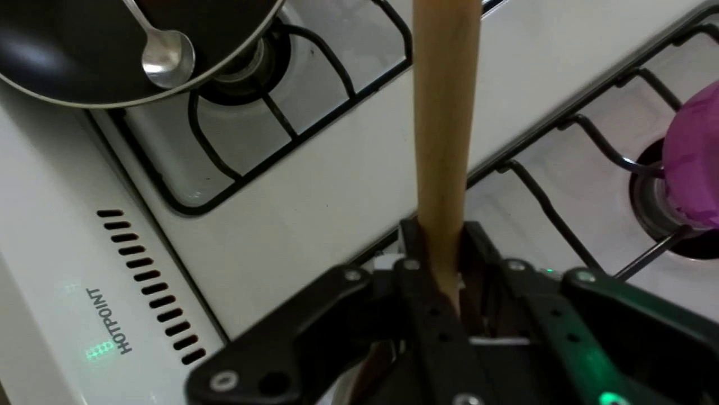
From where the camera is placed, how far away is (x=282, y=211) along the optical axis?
330mm

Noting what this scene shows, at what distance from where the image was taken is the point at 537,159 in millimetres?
322

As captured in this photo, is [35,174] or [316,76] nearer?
[35,174]

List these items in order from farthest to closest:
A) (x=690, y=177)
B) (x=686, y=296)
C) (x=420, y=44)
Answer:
(x=686, y=296), (x=690, y=177), (x=420, y=44)

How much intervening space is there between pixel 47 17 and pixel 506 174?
1.267 ft

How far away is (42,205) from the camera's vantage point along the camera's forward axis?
261 mm

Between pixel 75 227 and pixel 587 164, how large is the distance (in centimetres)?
36.8

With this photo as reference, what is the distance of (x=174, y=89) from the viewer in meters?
0.269

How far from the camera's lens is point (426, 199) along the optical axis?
0.479 feet

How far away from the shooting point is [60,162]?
29.3cm

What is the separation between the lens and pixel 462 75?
4.47 inches

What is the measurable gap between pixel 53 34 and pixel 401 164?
295mm

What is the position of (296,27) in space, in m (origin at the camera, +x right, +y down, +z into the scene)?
(-0.052, -0.140, 0.328)

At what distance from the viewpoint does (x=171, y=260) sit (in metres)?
0.314

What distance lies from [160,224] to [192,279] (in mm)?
53

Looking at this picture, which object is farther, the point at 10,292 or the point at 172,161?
the point at 172,161

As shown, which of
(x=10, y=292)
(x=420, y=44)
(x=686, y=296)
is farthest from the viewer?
(x=686, y=296)

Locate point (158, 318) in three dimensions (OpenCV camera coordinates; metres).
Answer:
(-0.137, 0.077, 0.277)

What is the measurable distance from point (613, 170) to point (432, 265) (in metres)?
0.234

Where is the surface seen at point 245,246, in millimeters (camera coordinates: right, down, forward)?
(-94, 34, 329)

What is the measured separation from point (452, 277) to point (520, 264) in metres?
0.044

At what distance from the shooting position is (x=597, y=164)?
1.050ft

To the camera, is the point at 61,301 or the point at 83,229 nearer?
the point at 61,301
